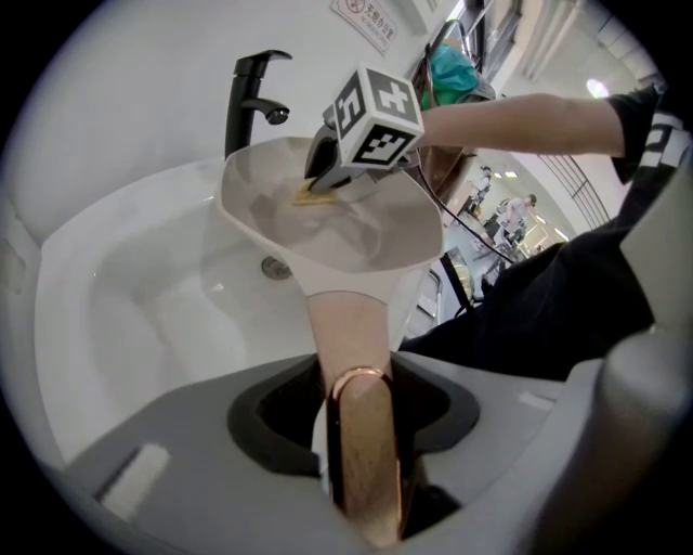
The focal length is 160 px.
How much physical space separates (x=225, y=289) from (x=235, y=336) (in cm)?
8.3

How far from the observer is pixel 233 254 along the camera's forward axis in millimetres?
271

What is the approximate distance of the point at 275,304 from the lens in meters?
0.262

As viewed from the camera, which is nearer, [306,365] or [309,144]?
[306,365]

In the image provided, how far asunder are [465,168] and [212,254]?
74.0 centimetres

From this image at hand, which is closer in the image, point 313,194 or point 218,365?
point 218,365

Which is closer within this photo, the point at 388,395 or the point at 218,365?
the point at 388,395

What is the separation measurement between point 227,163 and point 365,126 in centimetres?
16.7

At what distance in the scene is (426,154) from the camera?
428mm

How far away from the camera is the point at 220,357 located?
7.43 inches

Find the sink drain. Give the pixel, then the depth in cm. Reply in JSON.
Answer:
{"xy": [273, 267], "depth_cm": 29.8}

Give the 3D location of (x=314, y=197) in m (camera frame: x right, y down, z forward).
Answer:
(-0.058, -0.137, 0.268)

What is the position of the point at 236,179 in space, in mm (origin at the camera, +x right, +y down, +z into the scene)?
(-146, -127, 171)

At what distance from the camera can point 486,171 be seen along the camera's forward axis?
242.7cm

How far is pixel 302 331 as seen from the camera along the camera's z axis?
0.255 metres

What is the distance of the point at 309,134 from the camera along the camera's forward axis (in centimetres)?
35.9

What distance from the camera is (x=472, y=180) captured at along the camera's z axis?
2.539 metres

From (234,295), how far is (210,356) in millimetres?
104
